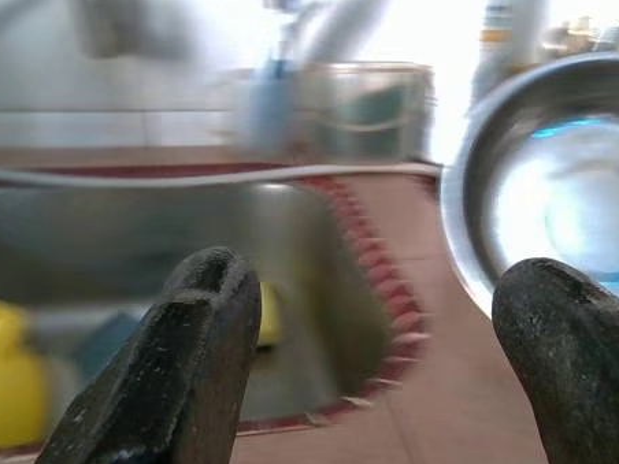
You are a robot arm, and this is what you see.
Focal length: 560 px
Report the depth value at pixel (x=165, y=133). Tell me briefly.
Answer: The z-distance from the camera to pixel (x=165, y=133) is 57.6 cm.
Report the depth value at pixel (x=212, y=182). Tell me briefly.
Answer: The z-distance from the camera to pixel (x=212, y=182) is 50.6 cm.
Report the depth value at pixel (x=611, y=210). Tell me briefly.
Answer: The z-distance from the camera to pixel (x=611, y=210) is 25.1 cm.
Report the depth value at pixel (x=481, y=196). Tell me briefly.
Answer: The z-distance from the camera to pixel (x=481, y=196) is 24.9 cm.
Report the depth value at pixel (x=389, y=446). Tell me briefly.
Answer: The z-distance from the camera to pixel (x=389, y=446) is 21.6 cm.
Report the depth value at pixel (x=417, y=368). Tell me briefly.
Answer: The z-distance from the camera to pixel (x=417, y=368) is 25.9 cm.
